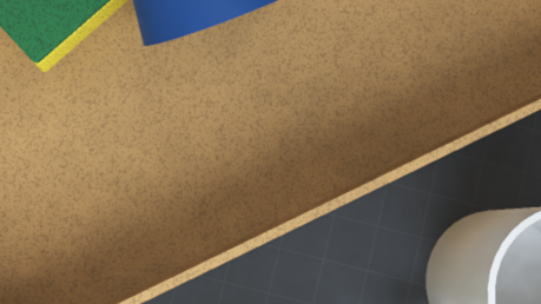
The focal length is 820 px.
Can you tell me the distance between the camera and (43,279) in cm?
44.3

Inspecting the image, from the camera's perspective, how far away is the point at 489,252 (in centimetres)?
38.2

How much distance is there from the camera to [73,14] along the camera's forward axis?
0.428m

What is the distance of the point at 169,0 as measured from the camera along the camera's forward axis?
375mm

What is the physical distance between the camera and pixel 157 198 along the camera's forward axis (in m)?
0.453

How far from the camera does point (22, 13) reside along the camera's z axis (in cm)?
42.5

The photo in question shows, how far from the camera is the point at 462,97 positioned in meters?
0.476

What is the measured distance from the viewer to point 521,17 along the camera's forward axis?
0.484 meters

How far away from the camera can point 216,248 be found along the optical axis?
1.489 ft
